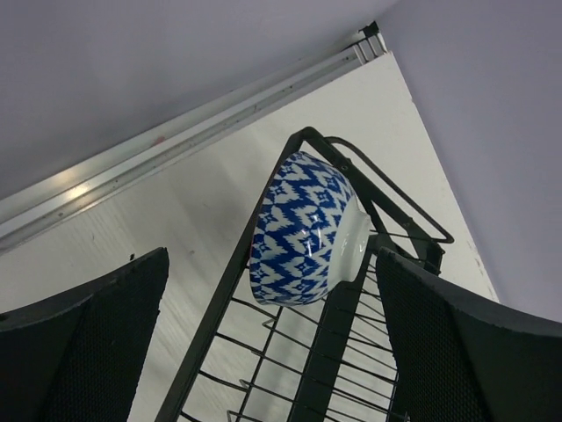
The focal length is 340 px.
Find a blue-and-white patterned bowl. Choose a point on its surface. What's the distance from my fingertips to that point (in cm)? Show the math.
Where the fingertips would meet: pixel (267, 270), depth ~ 14.8 cm
Blue-and-white patterned bowl: pixel (311, 233), depth ~ 20.3 cm
Ahead = object depth - fingertip depth = 20.3 - 14.8 = 5.5 cm
Right of the fingertips ~ 2.3 cm
Down from the fingertips ~ -1.3 cm
Straight-line distance = sqrt(ahead**2 + right**2 + down**2) = sqrt(5.5**2 + 2.3**2 + (-1.3)**2) = 6.1 cm
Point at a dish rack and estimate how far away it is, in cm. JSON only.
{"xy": [346, 378], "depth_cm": 40.2}
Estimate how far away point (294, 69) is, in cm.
47.2
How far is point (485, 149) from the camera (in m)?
0.563
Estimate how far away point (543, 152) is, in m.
0.512
